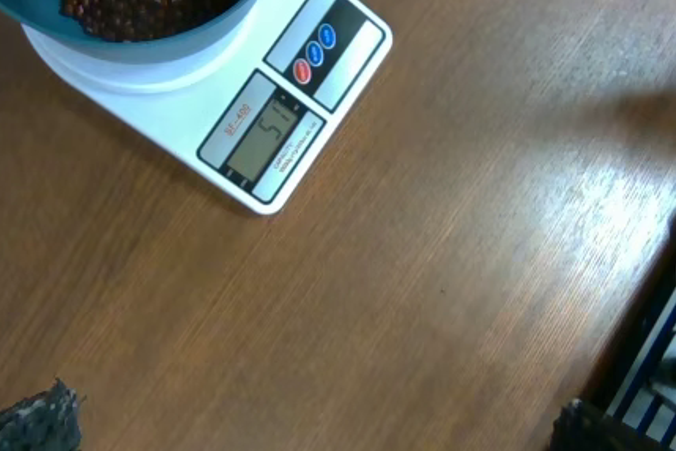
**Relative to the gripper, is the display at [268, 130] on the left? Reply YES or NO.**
YES.

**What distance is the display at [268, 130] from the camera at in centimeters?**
32.3 cm.

